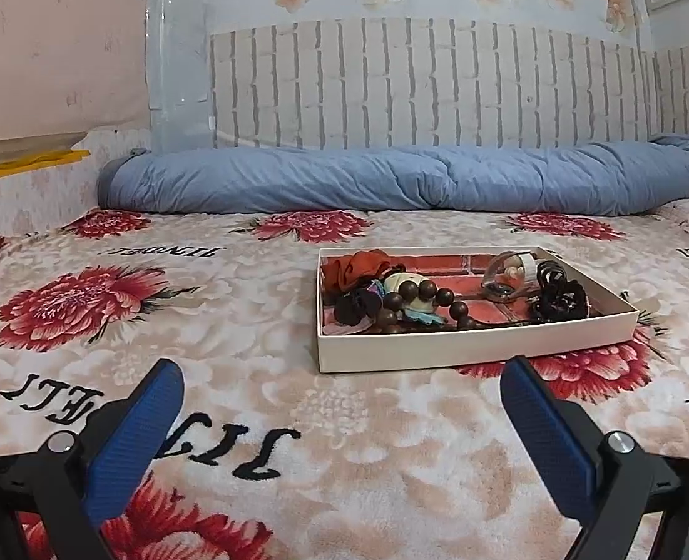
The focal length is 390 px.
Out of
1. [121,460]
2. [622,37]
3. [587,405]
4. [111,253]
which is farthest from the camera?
[622,37]

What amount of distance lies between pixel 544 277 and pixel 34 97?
1140 millimetres

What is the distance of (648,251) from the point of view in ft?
1.895

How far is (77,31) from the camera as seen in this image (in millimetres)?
753

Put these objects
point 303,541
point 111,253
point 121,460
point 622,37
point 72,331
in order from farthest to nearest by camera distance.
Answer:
1. point 622,37
2. point 111,253
3. point 72,331
4. point 303,541
5. point 121,460

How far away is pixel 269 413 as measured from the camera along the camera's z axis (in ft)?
0.872

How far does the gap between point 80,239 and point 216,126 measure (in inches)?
30.29

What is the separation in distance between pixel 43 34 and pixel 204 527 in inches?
45.24

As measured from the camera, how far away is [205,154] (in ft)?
3.316

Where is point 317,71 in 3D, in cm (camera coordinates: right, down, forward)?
(-9.4, -73.7, 122.8)

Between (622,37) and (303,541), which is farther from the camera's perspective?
(622,37)

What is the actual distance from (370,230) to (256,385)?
0.541 meters

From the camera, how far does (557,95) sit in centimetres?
117.4

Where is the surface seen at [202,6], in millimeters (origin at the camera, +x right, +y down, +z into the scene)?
(-551, -1047, 1147)

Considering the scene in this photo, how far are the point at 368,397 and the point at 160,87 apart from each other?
1.450 metres

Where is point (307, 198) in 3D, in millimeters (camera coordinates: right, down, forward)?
(-91, -201, 942)

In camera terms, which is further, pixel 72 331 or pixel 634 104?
pixel 634 104

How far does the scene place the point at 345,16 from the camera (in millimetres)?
1148

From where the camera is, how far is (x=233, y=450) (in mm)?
227

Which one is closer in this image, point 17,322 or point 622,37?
point 17,322

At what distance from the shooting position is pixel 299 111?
1286 millimetres

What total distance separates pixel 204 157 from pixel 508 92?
3.491ft

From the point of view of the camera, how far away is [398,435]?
247 millimetres
